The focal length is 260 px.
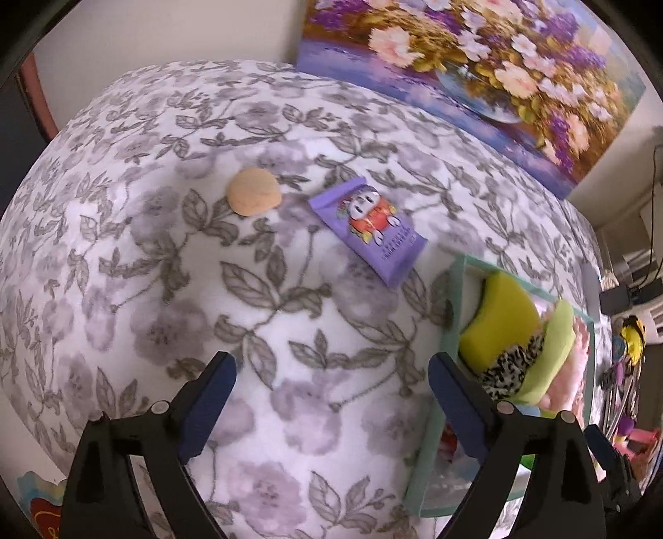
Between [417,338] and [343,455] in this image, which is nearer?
[343,455]

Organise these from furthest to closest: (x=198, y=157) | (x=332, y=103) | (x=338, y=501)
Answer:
(x=332, y=103), (x=198, y=157), (x=338, y=501)

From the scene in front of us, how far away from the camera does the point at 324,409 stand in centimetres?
17.5

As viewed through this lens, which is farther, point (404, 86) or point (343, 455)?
point (404, 86)

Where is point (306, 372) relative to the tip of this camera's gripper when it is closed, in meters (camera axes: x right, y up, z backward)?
(-0.018, -0.031, -0.052)

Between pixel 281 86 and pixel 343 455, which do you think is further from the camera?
pixel 281 86

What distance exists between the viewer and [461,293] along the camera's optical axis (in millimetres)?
192

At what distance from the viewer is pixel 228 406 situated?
0.163 m

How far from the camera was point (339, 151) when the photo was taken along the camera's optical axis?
0.256 meters

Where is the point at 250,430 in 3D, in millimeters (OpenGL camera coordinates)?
(-60, -109, -160)

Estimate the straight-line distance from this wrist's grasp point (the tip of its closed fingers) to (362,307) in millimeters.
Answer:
83

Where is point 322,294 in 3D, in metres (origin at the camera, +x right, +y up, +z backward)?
(-0.007, -0.008, -0.205)

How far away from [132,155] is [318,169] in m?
0.250

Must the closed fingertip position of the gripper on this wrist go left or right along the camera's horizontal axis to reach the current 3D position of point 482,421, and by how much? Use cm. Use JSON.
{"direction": "right", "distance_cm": 5.0}

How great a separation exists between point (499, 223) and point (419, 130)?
0.176 meters

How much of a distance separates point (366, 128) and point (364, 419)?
0.331 meters

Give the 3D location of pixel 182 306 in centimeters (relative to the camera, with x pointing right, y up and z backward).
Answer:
(-12.0, -1.7, -18.2)

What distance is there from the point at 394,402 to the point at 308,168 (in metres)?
0.238

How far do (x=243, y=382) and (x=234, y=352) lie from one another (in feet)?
0.077

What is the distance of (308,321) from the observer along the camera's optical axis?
196 millimetres

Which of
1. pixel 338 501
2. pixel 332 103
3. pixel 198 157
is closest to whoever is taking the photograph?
pixel 338 501

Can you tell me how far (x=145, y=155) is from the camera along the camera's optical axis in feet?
0.732

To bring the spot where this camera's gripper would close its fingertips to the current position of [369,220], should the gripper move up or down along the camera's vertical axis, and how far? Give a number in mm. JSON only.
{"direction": "up", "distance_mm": 88}

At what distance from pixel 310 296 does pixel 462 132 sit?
0.387m

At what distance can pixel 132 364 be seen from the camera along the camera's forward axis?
0.157 meters

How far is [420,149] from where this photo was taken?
0.958 ft

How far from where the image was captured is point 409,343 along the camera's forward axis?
0.667 feet
